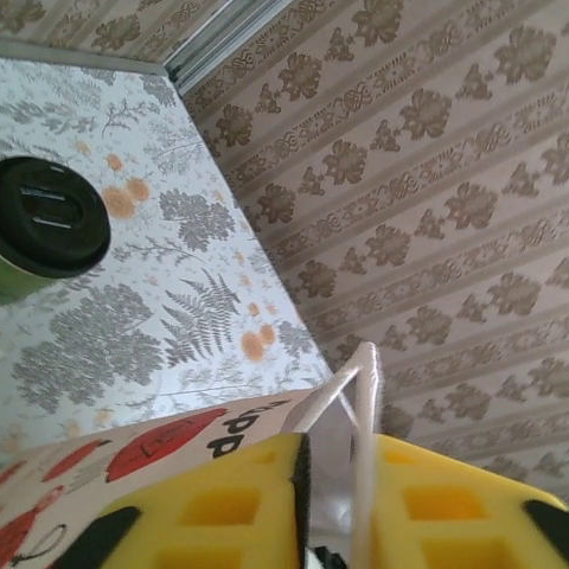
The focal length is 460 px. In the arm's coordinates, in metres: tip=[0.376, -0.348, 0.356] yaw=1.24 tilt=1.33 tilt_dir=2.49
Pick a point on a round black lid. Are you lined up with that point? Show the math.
Round black lid: at (40, 213)
Going straight down, the gripper lands: left of the picture
Error right in the picture ~ -0.037 m, after correcting for the viewing angle (in raw pixels, the point is right of the landing spot)
Error up in the picture ~ 0.196 m
Picture right, in the arm's axes = (cos(yaw), sin(yaw)) = (cos(1.24), sin(1.24)) = (0.325, 0.946)
Picture up, in the arm's axes = (-sin(yaw), cos(yaw)) = (-0.946, 0.325)
Move = error right * picture right + error up * picture up = -0.037 * (0.325, 0.946) + 0.196 * (-0.946, 0.325) = (-0.197, 0.029) m
New position = tip + move = (0.376, -0.348) + (-0.197, 0.029) = (0.179, -0.319) m
Distance to move = sqrt((-0.197)**2 + 0.029**2) = 0.199 m
Lined up (within 0.02 m)? 0.199 >= 0.02, so no
